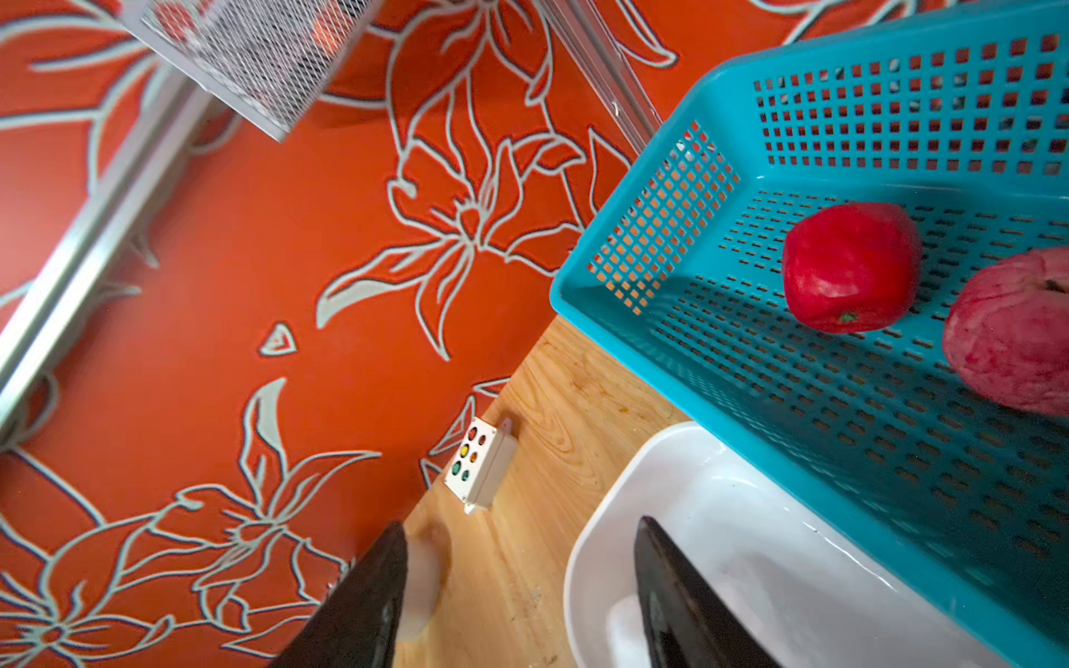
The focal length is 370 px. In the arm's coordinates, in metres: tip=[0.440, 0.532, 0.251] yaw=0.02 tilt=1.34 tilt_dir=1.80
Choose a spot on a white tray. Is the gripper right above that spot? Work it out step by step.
White tray: at (825, 608)
Where the gripper would land: (791, 650)
Offset right in the picture: about 0.025 m
Offset up in the picture: about 0.015 m
Picture right, in the arm's axes = (cos(yaw), sin(yaw)) = (cos(0.02), sin(0.02)) = (1.000, 0.020)
Picture up, in the arm's axes = (-sin(yaw), cos(yaw)) = (-0.020, 1.000)
Move = offset right * picture right + offset up * picture up = 0.025 * (1.000, 0.020) + 0.015 * (-0.020, 1.000) = (0.025, 0.015) m
Target = tip + move = (0.440, 0.532) + (0.025, 0.015) = (0.465, 0.547) m
Length of the move = sqrt(0.025^2 + 0.015^2) = 0.029 m
Lined up (within 0.02 m)? 0.029 >= 0.02, so no
